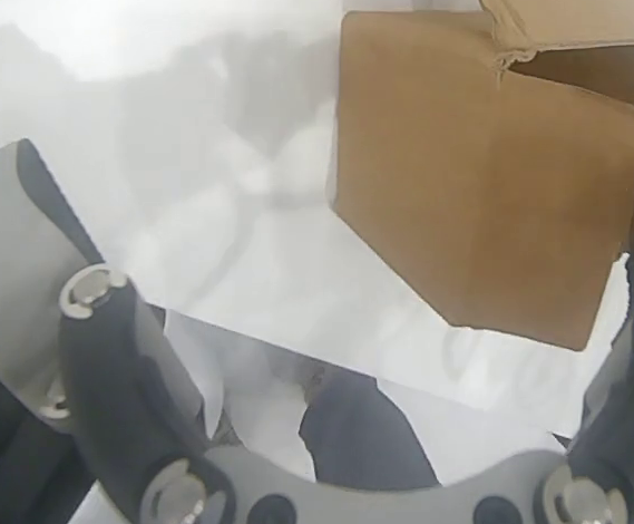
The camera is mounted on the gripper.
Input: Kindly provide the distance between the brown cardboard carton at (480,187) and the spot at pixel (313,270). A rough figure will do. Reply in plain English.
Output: The distance of the brown cardboard carton at (480,187) from the spot at pixel (313,270) is about 108 millimeters.
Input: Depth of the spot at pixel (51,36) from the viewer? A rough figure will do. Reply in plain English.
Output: Looking through the camera, the spot at pixel (51,36) is about 152 millimeters away.
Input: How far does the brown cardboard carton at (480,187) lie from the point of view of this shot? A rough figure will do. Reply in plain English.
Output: In camera coordinates, the brown cardboard carton at (480,187) has a depth of 143 millimeters.
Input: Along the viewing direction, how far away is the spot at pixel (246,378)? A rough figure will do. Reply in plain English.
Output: Measured from the camera, the spot at pixel (246,378) is 1182 millimeters away.
